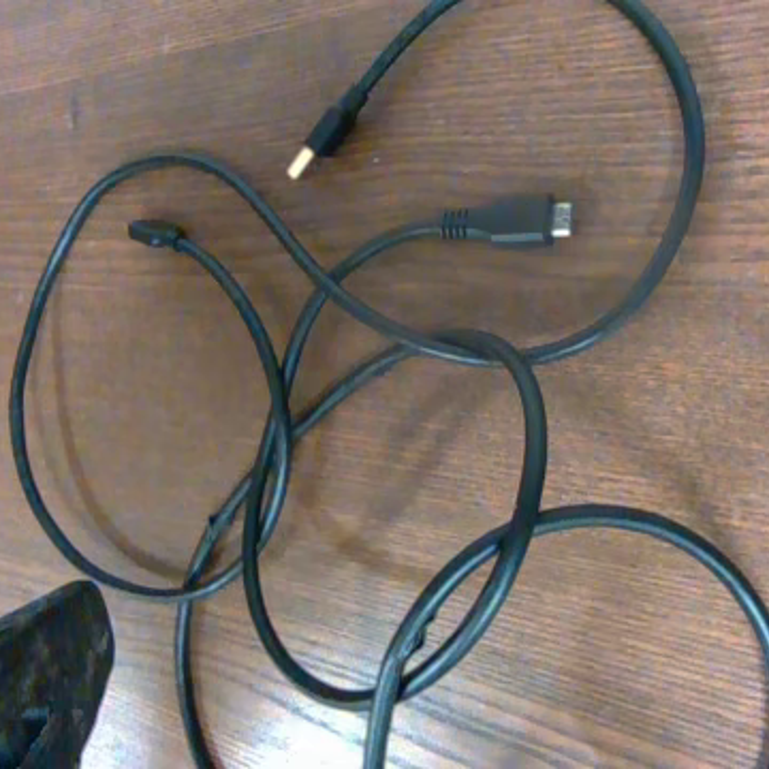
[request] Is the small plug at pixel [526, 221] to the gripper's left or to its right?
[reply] Right for the small plug at pixel [526, 221].
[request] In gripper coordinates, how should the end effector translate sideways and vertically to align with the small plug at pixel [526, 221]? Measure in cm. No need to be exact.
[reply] It's 2 centimeters right and 3 centimeters up.
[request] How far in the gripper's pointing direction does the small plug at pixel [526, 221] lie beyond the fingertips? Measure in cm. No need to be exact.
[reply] 14 centimeters forward.
